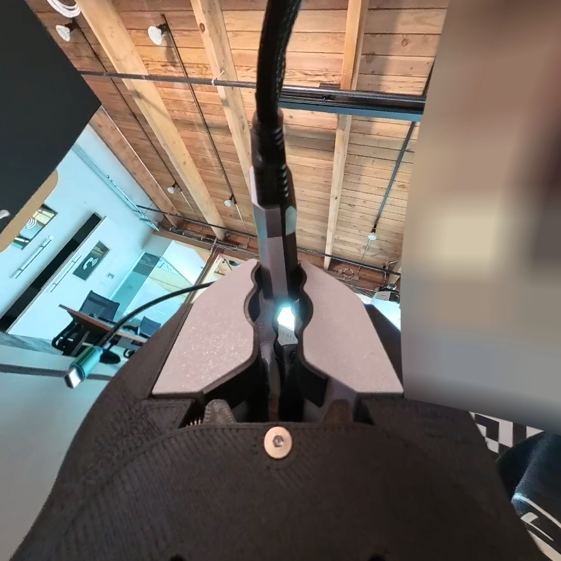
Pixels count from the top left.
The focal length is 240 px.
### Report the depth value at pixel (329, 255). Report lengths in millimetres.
The camera is 4102 mm from pixel (329, 255).

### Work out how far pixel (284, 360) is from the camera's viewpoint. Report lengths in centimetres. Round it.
Somewhere near 14 cm.

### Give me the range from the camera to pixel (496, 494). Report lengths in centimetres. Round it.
Close to 5 cm.

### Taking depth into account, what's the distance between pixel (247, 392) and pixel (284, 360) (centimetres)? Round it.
7 cm or so.

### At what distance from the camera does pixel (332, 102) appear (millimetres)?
Somewhere near 1957 mm.

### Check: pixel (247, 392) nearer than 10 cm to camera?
Yes

